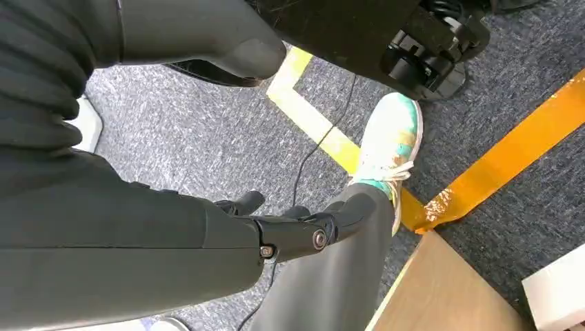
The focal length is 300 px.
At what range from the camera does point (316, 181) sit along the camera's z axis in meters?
0.75

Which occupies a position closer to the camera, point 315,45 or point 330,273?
point 315,45

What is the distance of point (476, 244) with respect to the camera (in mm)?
568

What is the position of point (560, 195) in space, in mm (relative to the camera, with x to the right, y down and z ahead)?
(445, 46, 492)

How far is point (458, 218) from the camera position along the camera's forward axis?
57.7cm

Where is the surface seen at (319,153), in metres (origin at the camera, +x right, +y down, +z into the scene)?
(0.065, -0.035, 0.733)

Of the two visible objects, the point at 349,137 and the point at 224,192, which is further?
the point at 224,192

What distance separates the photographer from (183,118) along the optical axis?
3.243 ft

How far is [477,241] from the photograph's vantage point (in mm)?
568

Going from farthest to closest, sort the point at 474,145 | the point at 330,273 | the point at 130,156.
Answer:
the point at 130,156 → the point at 474,145 → the point at 330,273

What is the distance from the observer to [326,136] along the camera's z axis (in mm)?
718

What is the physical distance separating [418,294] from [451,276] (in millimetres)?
142

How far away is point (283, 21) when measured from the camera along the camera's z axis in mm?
148

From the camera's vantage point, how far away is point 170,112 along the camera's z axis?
1.02 metres

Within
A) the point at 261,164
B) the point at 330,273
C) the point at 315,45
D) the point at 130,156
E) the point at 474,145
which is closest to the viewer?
the point at 315,45

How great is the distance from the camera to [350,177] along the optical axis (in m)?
0.70

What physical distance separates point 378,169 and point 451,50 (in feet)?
1.17

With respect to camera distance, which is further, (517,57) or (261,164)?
(261,164)

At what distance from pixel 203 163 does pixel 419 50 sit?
0.85m

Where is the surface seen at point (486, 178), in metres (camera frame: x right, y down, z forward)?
(0.355, 0.019, 0.543)

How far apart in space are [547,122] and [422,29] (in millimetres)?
454

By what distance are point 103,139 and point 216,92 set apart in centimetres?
72.4

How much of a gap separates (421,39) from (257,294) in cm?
87.7
